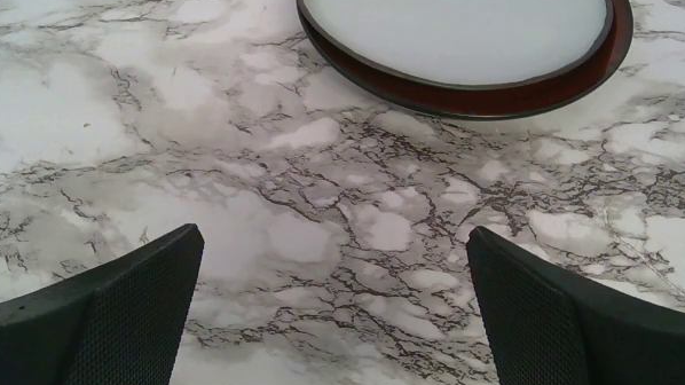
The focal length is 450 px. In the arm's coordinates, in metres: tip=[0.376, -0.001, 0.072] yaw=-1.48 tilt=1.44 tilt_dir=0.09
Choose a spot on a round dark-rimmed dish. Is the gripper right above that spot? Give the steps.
Round dark-rimmed dish: at (517, 100)
Going straight down, the gripper lands at: (325, 294)
Error right in the image ≈ 0.098 m
Error up in the image ≈ 0.093 m
Image right, in the arm's axes = (cos(yaw), sin(yaw)) = (cos(-1.48), sin(-1.48)) = (0.091, -0.996)
Image up, in the arm's axes = (-sin(yaw), cos(yaw)) = (0.996, 0.091)
Move = error right × image right + error up × image up = 0.098 × (0.091, -0.996) + 0.093 × (0.996, 0.091) = (0.102, -0.089) m
Goal = tip + move = (0.376, -0.001) + (0.102, -0.089) = (0.478, -0.090) m
Length of the move = √(0.102² + (-0.089)²) = 0.135 m
Lined up (within 0.02 m)? 0.135 ≥ 0.02, so no
